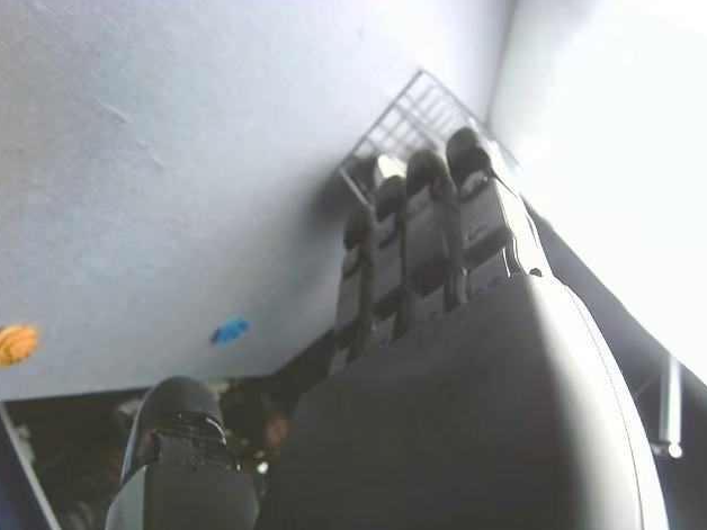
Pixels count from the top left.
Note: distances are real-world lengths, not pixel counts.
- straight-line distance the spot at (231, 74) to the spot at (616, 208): 470 mm
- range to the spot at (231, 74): 242 mm
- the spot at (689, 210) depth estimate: 376 mm
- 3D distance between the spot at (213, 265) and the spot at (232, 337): 220 mm
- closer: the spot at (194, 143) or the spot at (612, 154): the spot at (194, 143)
